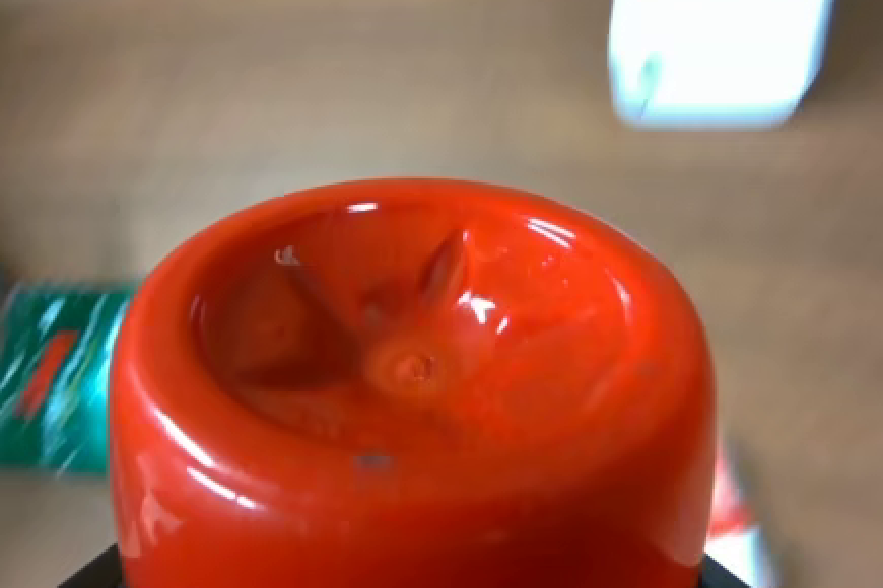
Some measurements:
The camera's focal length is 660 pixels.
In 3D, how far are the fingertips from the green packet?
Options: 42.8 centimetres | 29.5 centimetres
42.8 centimetres
